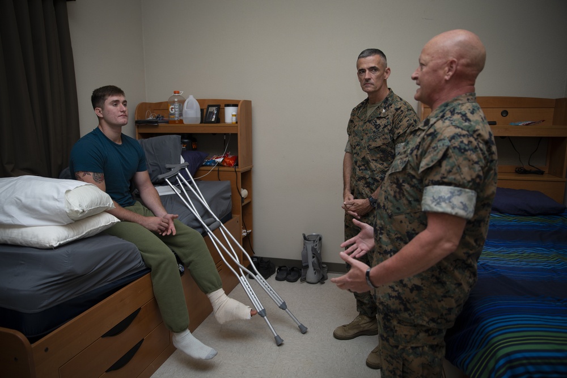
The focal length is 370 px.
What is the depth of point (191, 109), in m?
3.129
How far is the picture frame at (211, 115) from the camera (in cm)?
313.9
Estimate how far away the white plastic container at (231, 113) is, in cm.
304.5
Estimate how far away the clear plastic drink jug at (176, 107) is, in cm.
320.7
